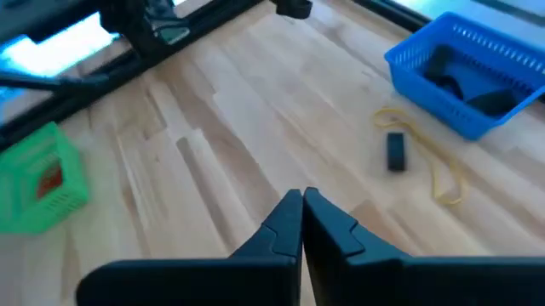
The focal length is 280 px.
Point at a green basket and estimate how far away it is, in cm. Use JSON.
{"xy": [35, 208], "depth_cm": 36.7}
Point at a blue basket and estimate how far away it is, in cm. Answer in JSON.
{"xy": [496, 64], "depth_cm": 33.5}
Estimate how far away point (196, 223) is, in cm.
35.4
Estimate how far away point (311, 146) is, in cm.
37.1
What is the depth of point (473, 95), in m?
0.346
